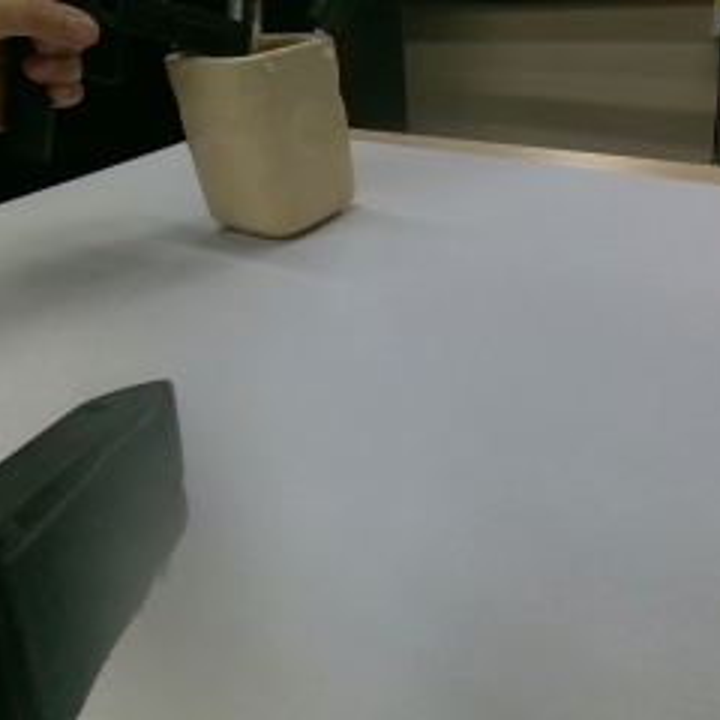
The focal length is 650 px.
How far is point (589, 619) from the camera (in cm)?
17.2
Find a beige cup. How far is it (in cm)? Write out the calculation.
Location: (259, 100)
Edge pixels: (250, 55), (286, 234)
Apparent span = sqrt((286 - 250)^2 + (234 - 55)^2) = 183 px
Real span ≈ 10.3 cm
Distance = focal length * real span / apparent span = 650 * 10.3 / 183 = 36.6 cm
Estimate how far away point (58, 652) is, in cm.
6.3
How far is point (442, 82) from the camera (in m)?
1.698
